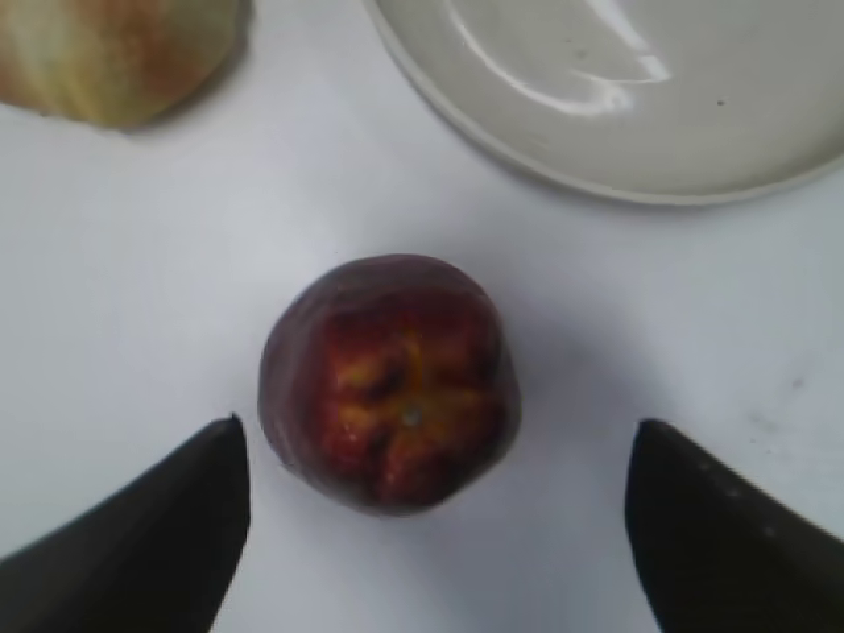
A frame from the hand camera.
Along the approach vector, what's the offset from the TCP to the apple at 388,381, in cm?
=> 1.7 cm
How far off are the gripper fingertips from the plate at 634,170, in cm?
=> 12.4 cm
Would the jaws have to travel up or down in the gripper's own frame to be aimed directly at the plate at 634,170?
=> up
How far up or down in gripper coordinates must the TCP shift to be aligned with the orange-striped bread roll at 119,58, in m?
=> up 0.069 m
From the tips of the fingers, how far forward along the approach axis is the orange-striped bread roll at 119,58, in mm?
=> 72 mm
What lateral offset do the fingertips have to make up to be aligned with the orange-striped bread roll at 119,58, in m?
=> left 0.078 m
